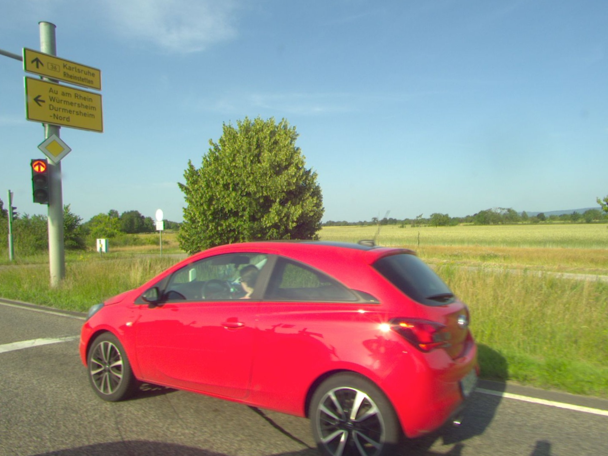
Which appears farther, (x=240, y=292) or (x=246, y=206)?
(x=246, y=206)

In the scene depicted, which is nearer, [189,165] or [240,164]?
[240,164]

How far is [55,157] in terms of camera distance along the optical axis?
11.8 metres

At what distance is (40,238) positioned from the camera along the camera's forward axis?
100 feet

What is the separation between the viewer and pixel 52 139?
11.7 m

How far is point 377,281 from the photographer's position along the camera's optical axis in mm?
2810

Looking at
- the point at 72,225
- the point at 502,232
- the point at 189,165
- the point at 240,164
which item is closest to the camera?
the point at 240,164

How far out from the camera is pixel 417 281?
9.47 feet

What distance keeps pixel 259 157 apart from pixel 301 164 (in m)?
1.97

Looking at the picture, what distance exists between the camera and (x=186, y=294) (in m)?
3.93

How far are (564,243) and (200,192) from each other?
121 feet

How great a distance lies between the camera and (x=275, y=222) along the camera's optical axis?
61.0ft

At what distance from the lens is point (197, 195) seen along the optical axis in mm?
18821

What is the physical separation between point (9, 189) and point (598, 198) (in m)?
33.5

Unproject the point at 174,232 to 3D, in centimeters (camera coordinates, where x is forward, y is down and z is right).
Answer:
(6923, 65, -2122)

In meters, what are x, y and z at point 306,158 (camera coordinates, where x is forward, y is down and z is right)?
(19.79, -3.17, 0.11)

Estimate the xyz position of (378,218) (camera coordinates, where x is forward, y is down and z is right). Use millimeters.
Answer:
(33389, -735, 5970)

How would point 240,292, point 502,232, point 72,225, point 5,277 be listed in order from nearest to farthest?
1. point 240,292
2. point 5,277
3. point 72,225
4. point 502,232

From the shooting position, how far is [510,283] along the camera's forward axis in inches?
413

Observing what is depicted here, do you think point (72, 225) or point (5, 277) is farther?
point (72, 225)

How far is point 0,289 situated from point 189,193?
927cm

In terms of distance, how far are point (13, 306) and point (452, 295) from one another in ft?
32.9

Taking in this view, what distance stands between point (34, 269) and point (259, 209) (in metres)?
8.91
